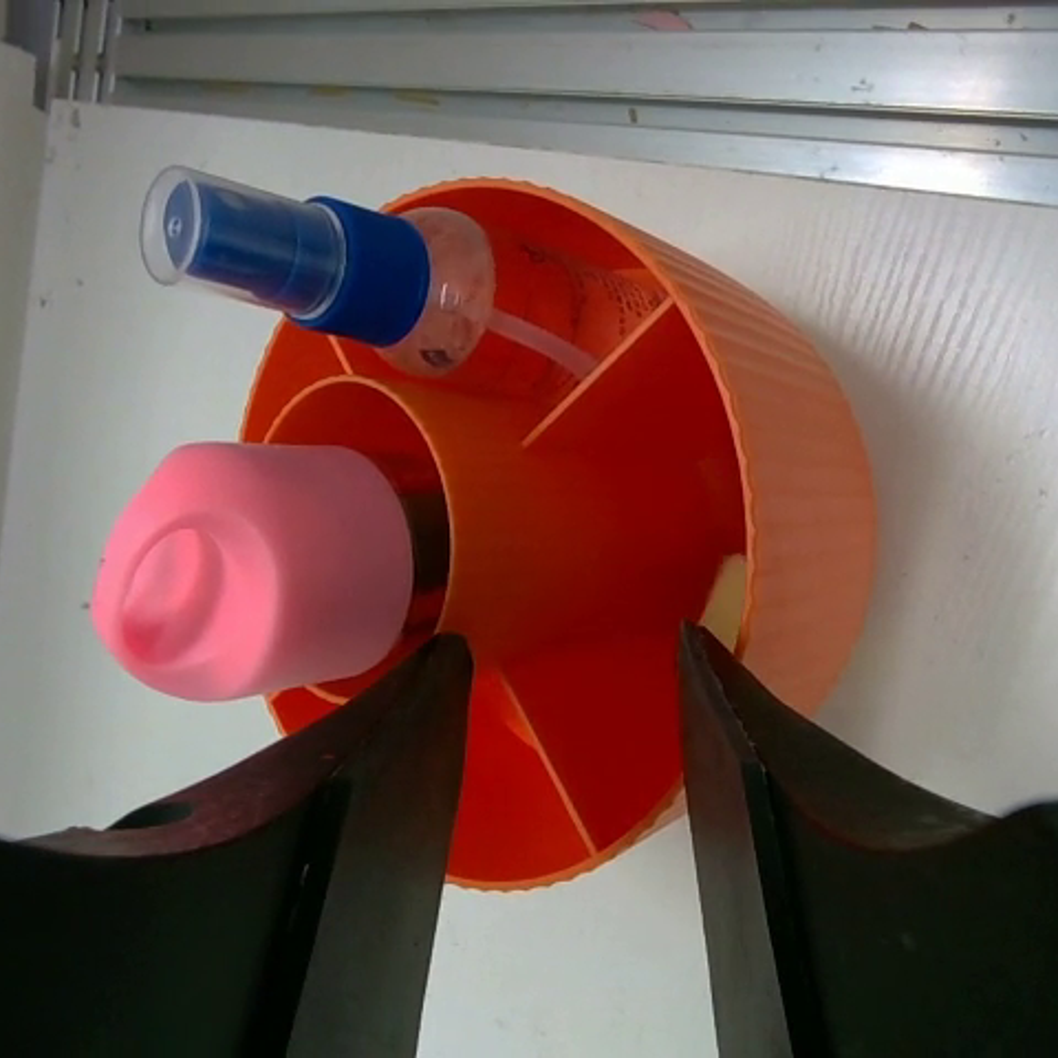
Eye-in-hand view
Operator: Rotating the image by a half turn, which half holds the pink-capped cylinder at column 258, row 560, left or right?
Robot: Right
Operator: Would lifting the pink-capped cylinder at column 258, row 560 straight up in the picture leave it on the right side of the image?
Robot: No
